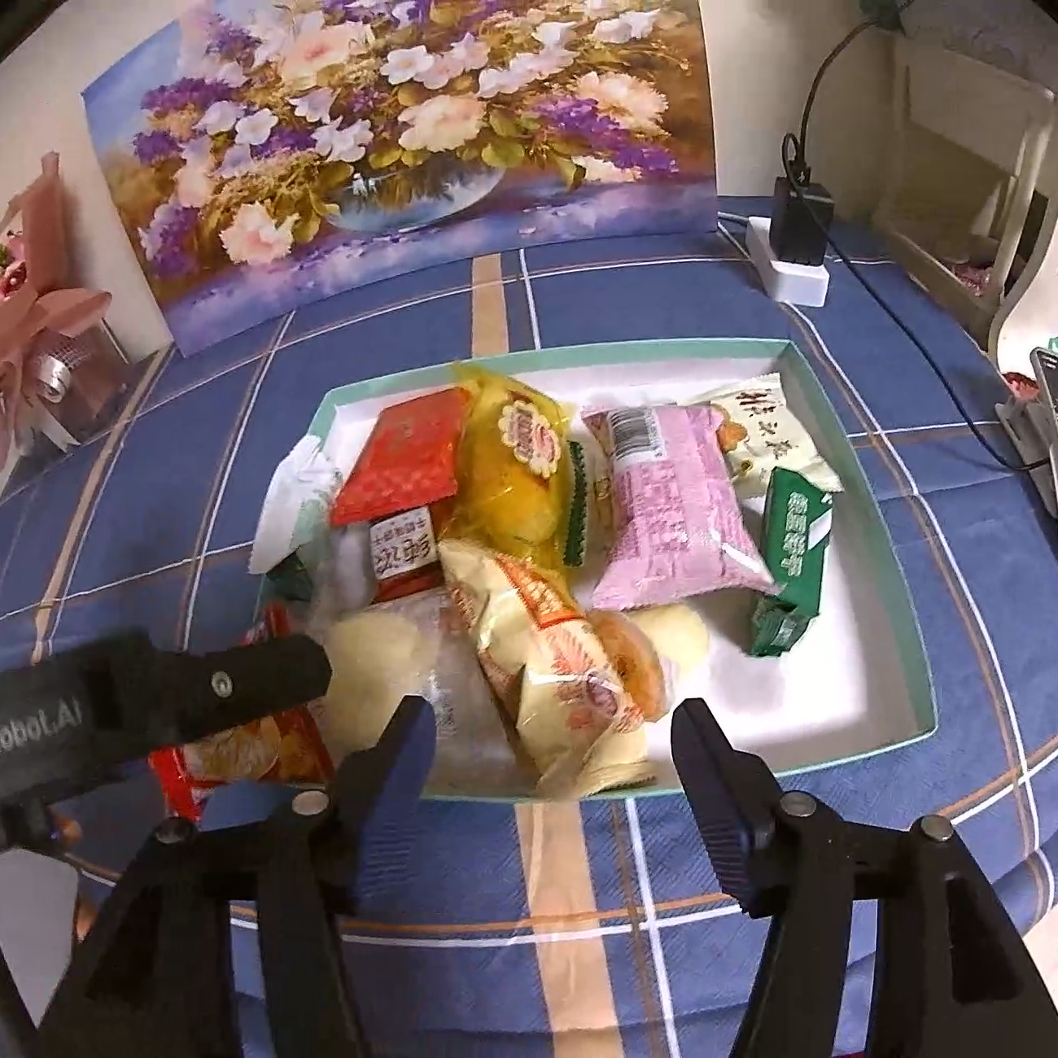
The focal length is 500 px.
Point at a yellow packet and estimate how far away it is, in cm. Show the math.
Position in the image: (514, 461)
Edge pixels: (457, 463), (572, 472)
Span in pixels = √((572 − 457)² + (472 − 463)²) = 115 px
Actual span ≈ 5.0 cm
Depth = focal length × actual span / span in pixels = 500 × 5.0 / 115 = 21.7 cm
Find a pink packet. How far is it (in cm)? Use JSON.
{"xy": [682, 538], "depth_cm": 15.9}
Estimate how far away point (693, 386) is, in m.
0.267
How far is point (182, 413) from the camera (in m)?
0.363
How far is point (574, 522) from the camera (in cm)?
21.6
